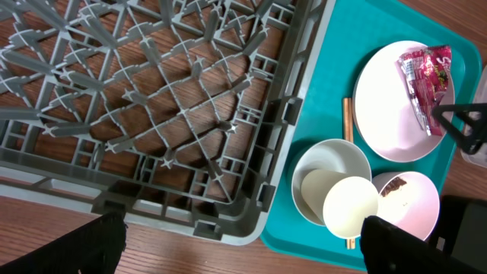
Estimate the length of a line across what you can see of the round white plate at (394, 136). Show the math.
Real span ≈ 18.1 cm
Edge pixels: (382, 48), (406, 161)
Span in pixels = √((406 − 382)² + (161 − 48)²) = 116 px
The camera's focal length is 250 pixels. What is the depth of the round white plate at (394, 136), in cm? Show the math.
Distance from the camera = focal length × real span ÷ span in pixels = 250 × 18.1 ÷ 116 = 39.0 cm
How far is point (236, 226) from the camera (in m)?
0.277
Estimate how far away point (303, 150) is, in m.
0.353
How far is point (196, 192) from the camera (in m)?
0.327
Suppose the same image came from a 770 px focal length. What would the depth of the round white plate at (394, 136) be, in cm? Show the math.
Distance from the camera = focal length × real span ÷ span in pixels = 770 × 18.1 ÷ 116 = 120.1 cm
